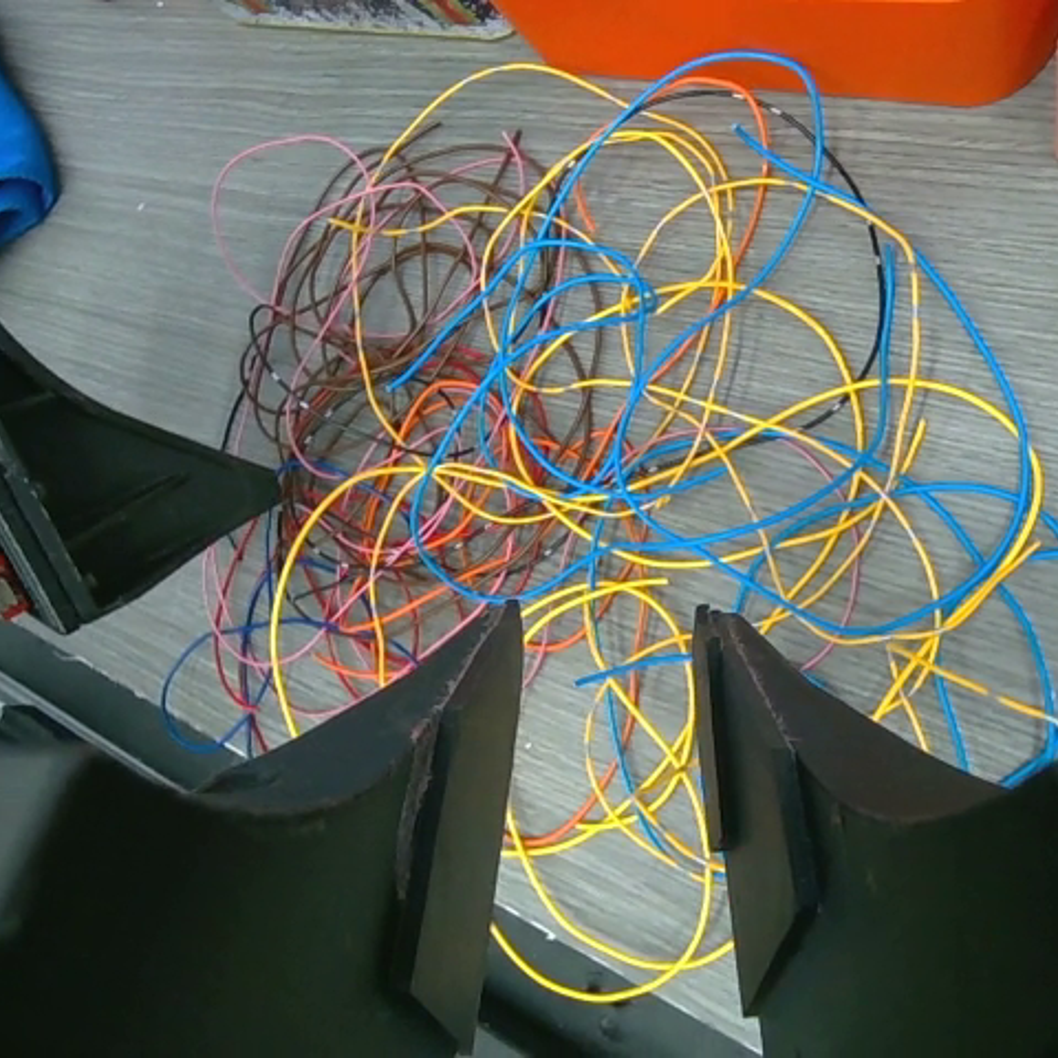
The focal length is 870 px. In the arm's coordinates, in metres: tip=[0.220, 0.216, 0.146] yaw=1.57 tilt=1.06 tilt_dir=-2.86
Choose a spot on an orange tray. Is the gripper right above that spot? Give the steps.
Orange tray: at (962, 54)
Where the gripper would land: (800, 634)
Error right in the image: about 0.055 m
Error up in the image: about 0.155 m
Image right, in the arm's axes = (cos(yaw), sin(yaw)) = (cos(1.57), sin(1.57)) = (0.001, 1.000)
Image up, in the arm's axes = (-sin(yaw), cos(yaw)) = (-1.000, 0.001)
Move = error right * image right + error up * image up = 0.055 * (0.001, 1.000) + 0.155 * (-1.000, 0.001) = (-0.155, 0.055) m
New position = tip + move = (0.220, 0.216) + (-0.155, 0.055) = (0.065, 0.271) m
Distance to move = sqrt((-0.155)^2 + 0.055^2) = 0.164 m
Lined up (within 0.02 m)? 0.164 >= 0.02, so no
